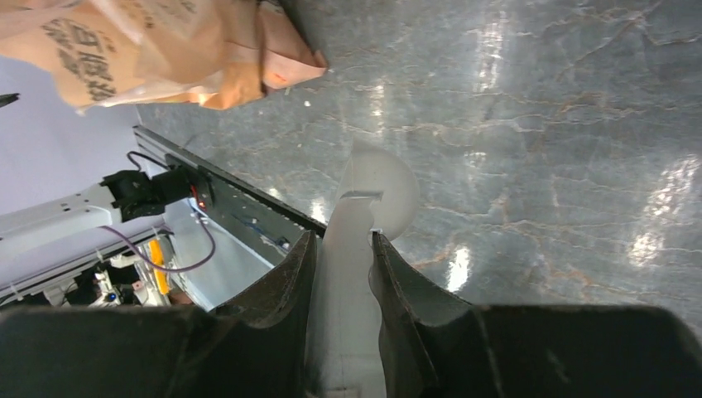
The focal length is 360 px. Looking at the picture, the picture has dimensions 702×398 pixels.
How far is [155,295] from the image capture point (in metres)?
1.50

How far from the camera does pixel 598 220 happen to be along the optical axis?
0.23 meters

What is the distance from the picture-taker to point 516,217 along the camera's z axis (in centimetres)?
26.4

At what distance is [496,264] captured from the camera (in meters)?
0.29

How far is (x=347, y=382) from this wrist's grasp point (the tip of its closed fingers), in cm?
5.7

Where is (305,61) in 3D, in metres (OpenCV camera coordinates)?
(-0.042, -0.132, 0.341)

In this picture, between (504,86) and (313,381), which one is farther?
(504,86)

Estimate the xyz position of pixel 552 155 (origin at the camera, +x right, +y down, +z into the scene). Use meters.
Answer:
(0.132, -0.029, 0.230)

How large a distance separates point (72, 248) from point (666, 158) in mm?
1123

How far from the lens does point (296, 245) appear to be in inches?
5.06

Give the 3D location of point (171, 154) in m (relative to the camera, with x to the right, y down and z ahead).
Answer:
(-0.377, -0.096, 0.753)

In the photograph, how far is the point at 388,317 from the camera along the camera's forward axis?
3.46 inches

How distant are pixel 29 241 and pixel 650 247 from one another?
2.450ft

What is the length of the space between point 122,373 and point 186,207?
33.91 inches

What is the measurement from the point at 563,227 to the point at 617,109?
8.4 centimetres

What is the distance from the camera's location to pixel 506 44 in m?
0.23

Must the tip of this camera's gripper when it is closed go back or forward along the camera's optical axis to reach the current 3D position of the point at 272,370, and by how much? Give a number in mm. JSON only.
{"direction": "back", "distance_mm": 90}

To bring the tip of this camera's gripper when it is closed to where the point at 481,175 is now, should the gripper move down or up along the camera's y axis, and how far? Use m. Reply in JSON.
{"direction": "up", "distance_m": 0.036}

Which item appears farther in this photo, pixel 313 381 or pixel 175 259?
pixel 175 259

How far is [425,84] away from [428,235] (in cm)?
13.6

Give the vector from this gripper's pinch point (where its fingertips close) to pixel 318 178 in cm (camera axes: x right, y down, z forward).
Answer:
(-3.5, -4.3, 27.3)

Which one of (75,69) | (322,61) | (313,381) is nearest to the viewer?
(313,381)

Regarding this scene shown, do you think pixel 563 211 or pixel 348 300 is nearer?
pixel 348 300

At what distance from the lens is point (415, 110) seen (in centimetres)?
29.1

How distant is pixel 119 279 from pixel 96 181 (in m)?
0.70

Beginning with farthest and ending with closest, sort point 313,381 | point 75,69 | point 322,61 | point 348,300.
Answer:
point 322,61, point 75,69, point 348,300, point 313,381

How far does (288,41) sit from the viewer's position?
33.5 cm
